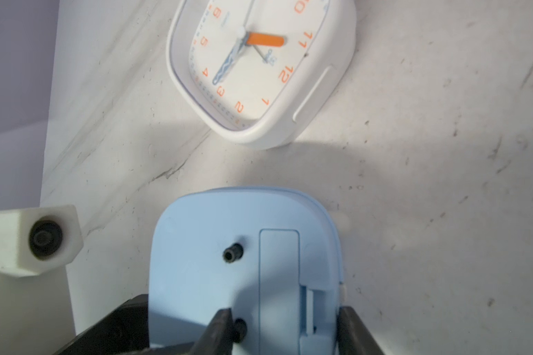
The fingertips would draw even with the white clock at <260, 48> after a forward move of 75 mm.
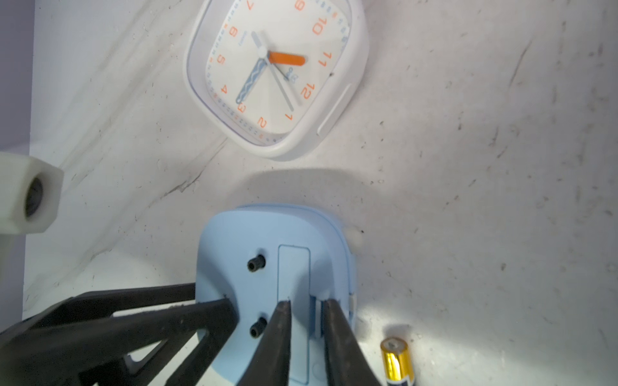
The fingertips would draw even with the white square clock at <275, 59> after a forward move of 72 mm.
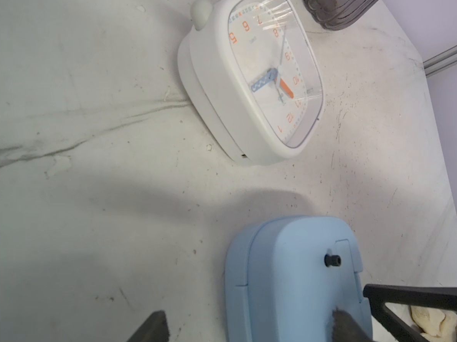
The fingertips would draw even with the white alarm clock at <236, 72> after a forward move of 70 mm.
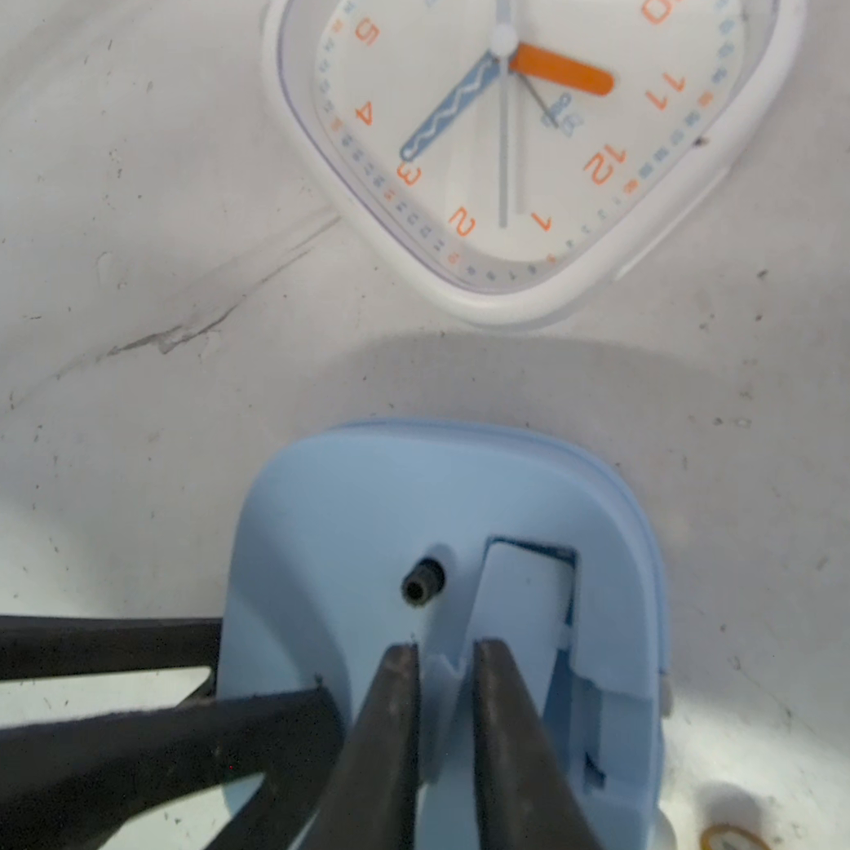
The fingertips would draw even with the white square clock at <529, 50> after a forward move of 63 mm.
